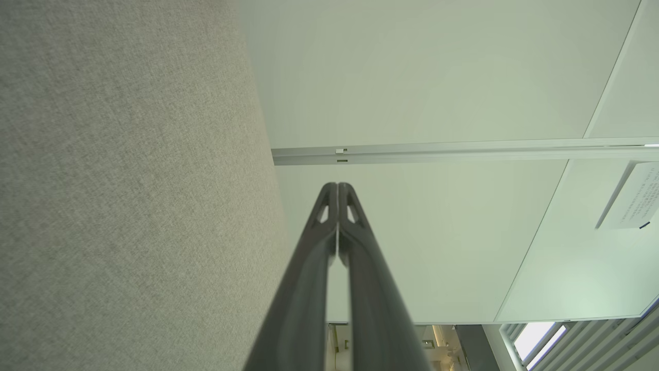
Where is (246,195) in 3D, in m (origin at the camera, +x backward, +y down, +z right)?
(-0.336, 0.027, -0.115)

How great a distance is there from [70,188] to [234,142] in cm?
18.6

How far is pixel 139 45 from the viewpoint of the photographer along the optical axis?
0.171 meters

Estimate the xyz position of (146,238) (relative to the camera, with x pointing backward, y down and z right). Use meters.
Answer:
(-0.177, 0.046, -0.135)

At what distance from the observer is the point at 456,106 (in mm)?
708

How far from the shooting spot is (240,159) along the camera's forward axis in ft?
1.060

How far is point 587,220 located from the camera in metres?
0.953

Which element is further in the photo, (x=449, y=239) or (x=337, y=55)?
(x=449, y=239)

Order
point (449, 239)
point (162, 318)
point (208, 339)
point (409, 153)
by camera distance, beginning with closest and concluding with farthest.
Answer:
point (162, 318)
point (208, 339)
point (409, 153)
point (449, 239)

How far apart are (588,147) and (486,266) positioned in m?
0.577

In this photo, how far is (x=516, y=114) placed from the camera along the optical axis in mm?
714

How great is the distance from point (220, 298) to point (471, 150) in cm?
79.0

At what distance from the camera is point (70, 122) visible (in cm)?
12.8

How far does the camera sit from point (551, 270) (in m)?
1.101

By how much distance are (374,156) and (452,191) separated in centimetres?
31.2

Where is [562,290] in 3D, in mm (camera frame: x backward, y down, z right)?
(-1135, 547, 1084)

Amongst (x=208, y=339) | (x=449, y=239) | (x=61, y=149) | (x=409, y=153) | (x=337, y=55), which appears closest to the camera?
(x=61, y=149)

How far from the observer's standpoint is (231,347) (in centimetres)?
29.0

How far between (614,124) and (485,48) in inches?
19.89

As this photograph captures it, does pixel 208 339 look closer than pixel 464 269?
Yes

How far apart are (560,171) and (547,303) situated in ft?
2.711

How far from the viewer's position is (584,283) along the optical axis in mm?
1100

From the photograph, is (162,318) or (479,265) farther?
(479,265)
